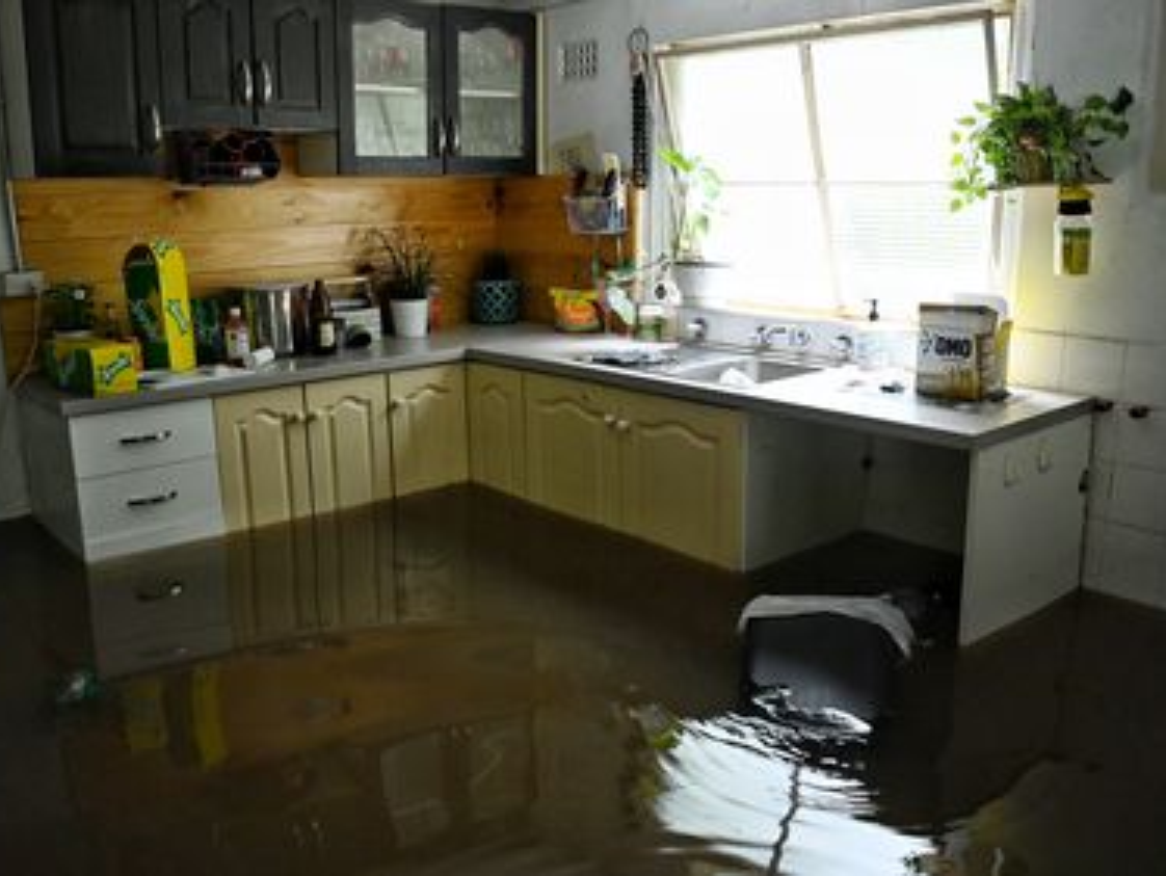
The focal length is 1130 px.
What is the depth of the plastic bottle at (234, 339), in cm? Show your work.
Edges: (233, 305), (239, 365)
Physical size ≈ 22.2 cm
Size in the image = √((239 - 233)² + (365 - 305)²) = 60 px
Depth = focal length × physical size / size in the image = 1130 × 22.2 / 60 = 418.1 cm
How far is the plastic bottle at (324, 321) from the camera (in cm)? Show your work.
Edges: (318, 279), (328, 354)
Physical size ≈ 29.9 cm
Size in the image = √((328 - 318)² + (354 - 279)²) = 76 px
Depth = focal length × physical size / size in the image = 1130 × 29.9 / 76 = 444.6 cm
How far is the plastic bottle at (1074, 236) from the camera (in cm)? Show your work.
Edges: (1074, 185), (1074, 276)
Physical size ≈ 25.8 cm
Size in the image = 276 - 185 = 91 px
Depth = focal length × physical size / size in the image = 1130 × 25.8 / 91 = 320.4 cm
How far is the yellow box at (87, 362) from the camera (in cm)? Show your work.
Edges: (45, 362), (142, 370)
Physical size ≈ 32.1 cm
Size in the image = √((142 - 45)² + (370 - 362)²) = 97 px
Depth = focal length × physical size / size in the image = 1130 × 32.1 / 97 = 373.9 cm
